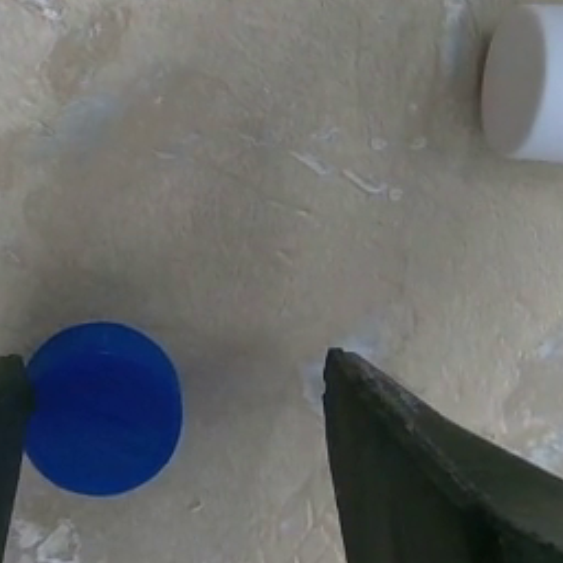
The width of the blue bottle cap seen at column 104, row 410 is 2.5 cm.
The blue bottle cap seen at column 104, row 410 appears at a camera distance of 14.7 cm.
